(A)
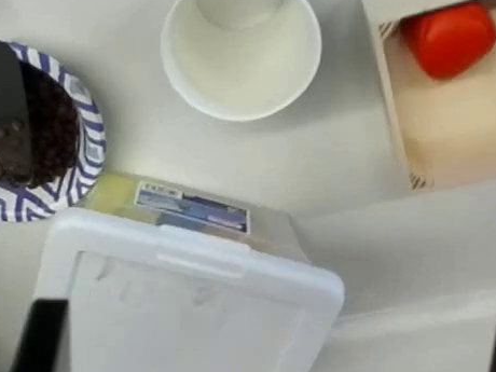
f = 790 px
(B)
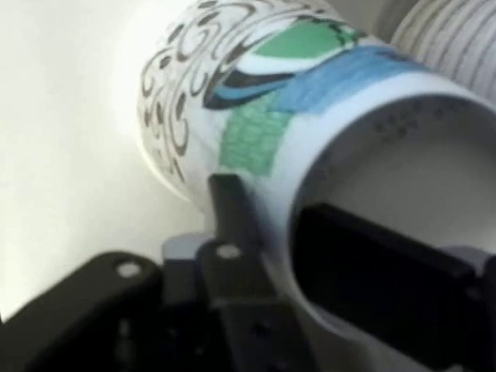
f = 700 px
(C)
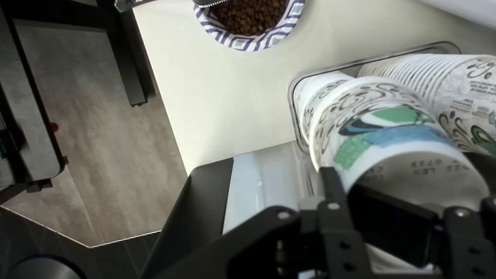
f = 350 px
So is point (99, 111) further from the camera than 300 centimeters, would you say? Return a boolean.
False
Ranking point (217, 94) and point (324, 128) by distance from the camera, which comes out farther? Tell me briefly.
Point (217, 94) is further.
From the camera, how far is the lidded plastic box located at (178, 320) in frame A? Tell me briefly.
Estimated at 53.7 centimeters.
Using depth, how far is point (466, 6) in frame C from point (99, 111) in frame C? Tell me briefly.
Straight line: 133.2 centimeters.
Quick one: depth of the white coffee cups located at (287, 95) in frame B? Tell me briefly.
Maybe 17.1 centimeters.
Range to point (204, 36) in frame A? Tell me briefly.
It's 52.1 centimeters away.
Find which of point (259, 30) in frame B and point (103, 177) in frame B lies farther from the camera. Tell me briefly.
Point (103, 177) in frame B is deeper.
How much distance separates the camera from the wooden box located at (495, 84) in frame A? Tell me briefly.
Around 58.1 centimeters.
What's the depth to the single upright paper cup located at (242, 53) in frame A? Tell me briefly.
Roughly 52.2 centimeters from the viewpoint.
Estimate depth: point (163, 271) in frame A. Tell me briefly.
Maybe 51.0 centimeters.
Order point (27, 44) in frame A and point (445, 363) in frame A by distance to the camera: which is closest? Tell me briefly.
It's point (27, 44) in frame A.
